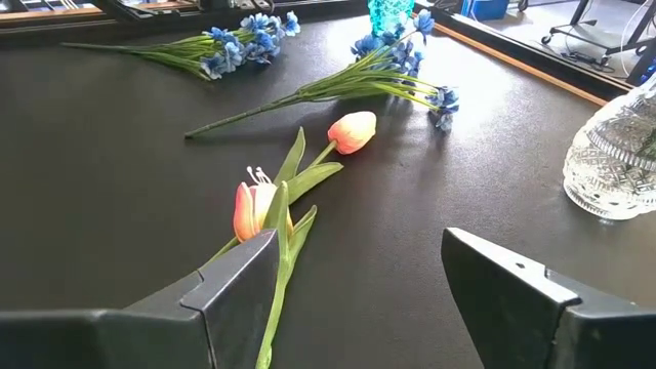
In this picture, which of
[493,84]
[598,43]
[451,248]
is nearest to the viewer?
[451,248]

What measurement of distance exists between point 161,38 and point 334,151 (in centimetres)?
38.4

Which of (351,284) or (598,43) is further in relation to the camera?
(598,43)

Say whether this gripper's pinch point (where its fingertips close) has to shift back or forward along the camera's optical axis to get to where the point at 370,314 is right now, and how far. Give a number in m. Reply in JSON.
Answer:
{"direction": "forward", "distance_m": 0.093}

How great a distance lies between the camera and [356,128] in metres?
0.31

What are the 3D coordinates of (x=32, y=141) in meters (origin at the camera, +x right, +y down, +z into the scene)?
(-0.288, -0.041, 0.316)

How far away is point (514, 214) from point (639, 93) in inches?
4.39

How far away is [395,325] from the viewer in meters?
0.20

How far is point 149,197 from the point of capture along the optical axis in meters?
0.27

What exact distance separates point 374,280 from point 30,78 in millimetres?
486

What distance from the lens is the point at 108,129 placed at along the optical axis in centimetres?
33.5

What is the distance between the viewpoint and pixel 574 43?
3288mm

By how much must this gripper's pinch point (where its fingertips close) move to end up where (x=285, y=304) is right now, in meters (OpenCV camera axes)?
(-0.041, 0.055, 0.095)

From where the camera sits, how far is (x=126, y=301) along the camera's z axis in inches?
7.96

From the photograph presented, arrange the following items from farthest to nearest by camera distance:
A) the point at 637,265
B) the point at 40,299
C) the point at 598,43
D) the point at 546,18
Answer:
the point at 546,18, the point at 598,43, the point at 637,265, the point at 40,299

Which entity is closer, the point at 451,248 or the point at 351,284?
the point at 451,248

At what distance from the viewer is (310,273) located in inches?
8.72

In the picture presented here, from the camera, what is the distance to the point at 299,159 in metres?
0.28

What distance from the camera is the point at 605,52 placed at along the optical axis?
10.178ft

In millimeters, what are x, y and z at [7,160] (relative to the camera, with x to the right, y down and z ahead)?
(-290, -22, 295)

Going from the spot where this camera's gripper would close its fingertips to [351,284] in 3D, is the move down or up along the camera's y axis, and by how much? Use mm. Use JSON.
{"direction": "down", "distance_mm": 45}

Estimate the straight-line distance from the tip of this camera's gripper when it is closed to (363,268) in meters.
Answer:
0.12

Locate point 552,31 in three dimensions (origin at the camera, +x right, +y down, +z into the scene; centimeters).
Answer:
(225.0, -158.6, 342.8)

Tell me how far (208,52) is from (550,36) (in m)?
3.96

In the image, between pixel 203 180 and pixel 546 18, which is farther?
pixel 546 18

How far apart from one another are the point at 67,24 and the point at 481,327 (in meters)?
0.65

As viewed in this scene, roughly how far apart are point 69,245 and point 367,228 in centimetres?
21.0
